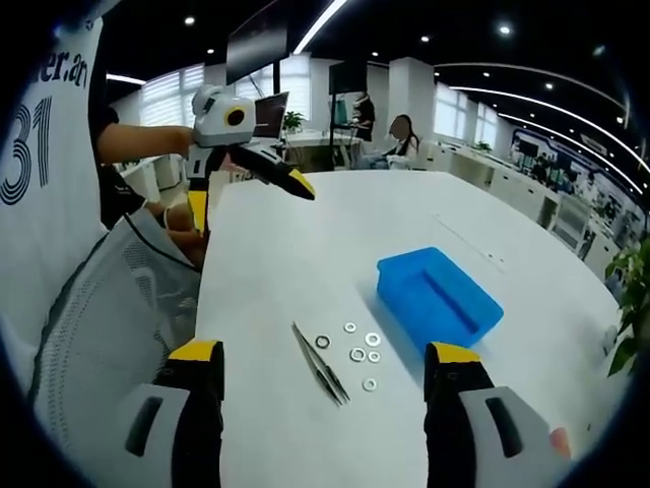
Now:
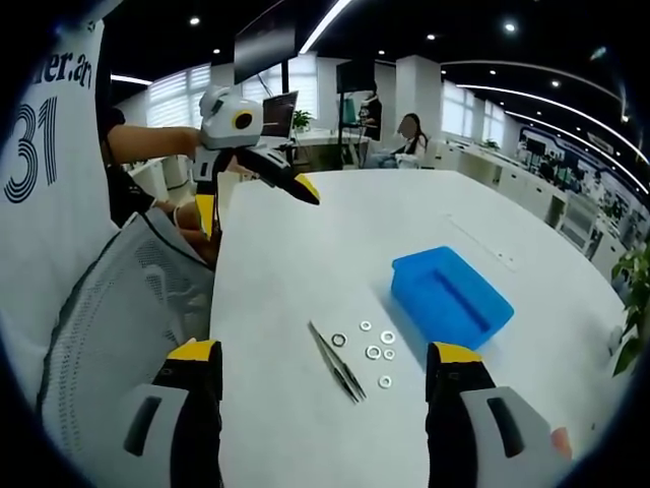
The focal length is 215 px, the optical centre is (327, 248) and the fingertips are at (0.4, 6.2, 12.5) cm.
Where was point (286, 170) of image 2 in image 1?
[280, 165]
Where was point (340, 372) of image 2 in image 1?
[323, 374]
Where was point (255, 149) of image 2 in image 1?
[248, 147]
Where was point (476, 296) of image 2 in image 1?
[465, 297]
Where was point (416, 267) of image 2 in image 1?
[403, 268]
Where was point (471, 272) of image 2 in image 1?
[459, 273]
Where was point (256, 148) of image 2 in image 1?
[249, 145]
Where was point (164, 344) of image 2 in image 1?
[153, 345]
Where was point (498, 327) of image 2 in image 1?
[487, 329]
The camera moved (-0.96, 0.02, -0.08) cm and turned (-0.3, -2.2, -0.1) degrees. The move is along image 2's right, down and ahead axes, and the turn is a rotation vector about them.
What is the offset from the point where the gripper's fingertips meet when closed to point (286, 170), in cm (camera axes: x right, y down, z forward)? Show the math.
Match in image 1: (280, 165)
Lens distortion: small
With the camera's turn undone = (280, 165) rotated by (0.3, 2.2, 0.1) degrees = (289, 164)
Parallax in y = 164 - 170 = -6 px, too small to triangulate
Depth by eye ≈ 27.0 cm
Right of the camera ≈ -5.4 cm
Down from the camera ≈ -10.5 cm
Offset = (right, down, depth) - fingertips = (-5.4, -10.5, 27.0) - (0.4, 6.2, 12.5) = (-5.8, -16.7, 14.5) cm
If I closed now, would that point be between the fingertips? no
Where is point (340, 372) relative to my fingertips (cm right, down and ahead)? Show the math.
Match in image 1: (323, 374)
Lens distortion: too large to triangulate
Depth by eye ≈ 21.0 cm
Right of the camera ≈ 1.5 cm
Down from the camera ≈ 13.7 cm
Offset = (right, down, depth) - fingertips = (1.5, 13.7, 21.0) - (0.4, 6.2, 12.5) = (1.1, 7.5, 8.5) cm
If I closed now, would that point be between the fingertips? no
